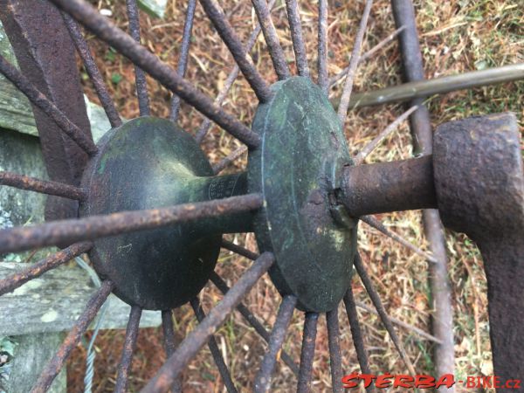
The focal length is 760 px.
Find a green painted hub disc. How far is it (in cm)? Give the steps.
Position in the image: (302, 194)
Edge pixels: (288, 79), (314, 311)
Size in the image = sqrt((314 - 288)**2 + (311 - 79)**2) = 233 px
Actual size ~ 10.8 cm
Depth = focal length * actual size / size in the image = 760 * 10.8 / 233 = 35.2 cm
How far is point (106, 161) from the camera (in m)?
0.382
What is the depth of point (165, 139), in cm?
41.2
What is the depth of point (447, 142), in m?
0.321
